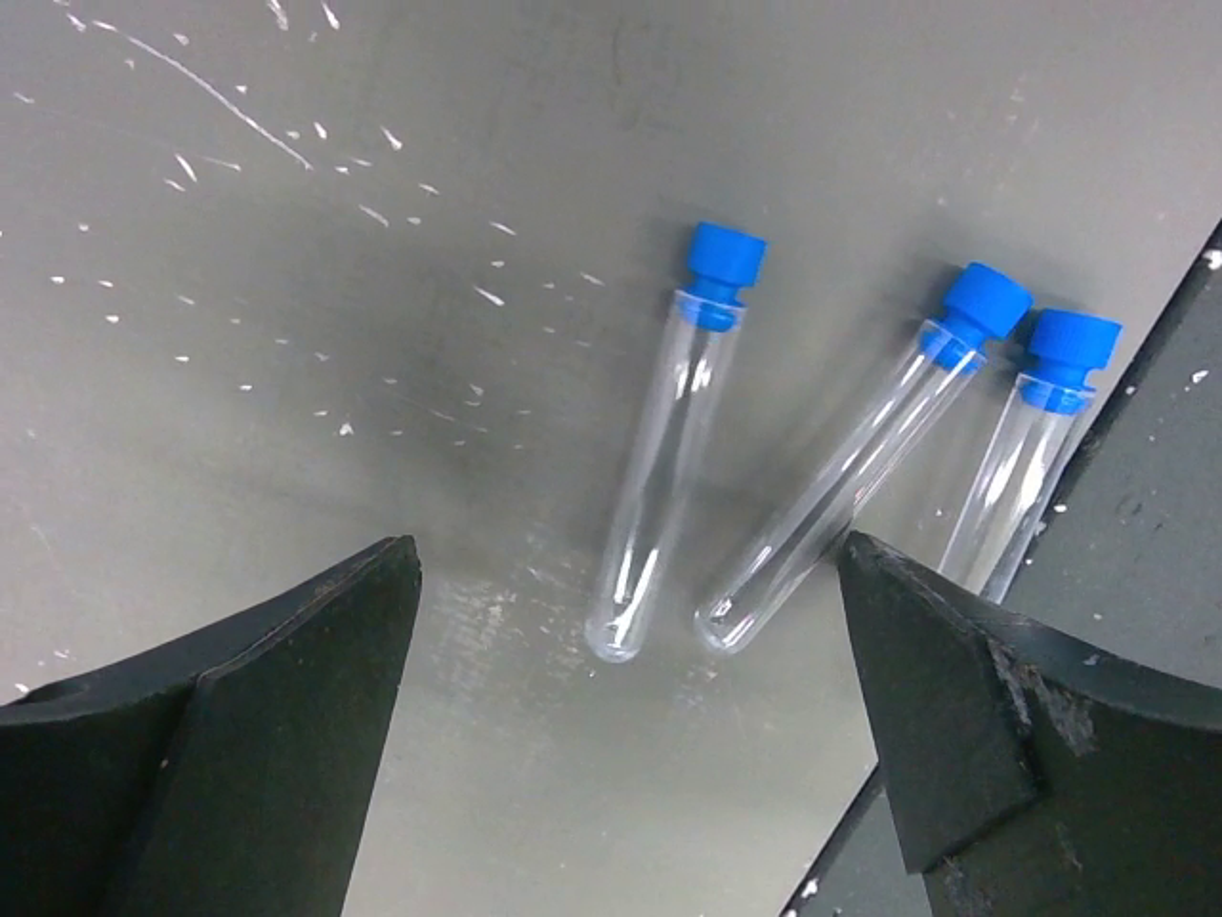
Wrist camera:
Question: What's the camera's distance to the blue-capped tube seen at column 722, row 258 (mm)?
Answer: 129 mm

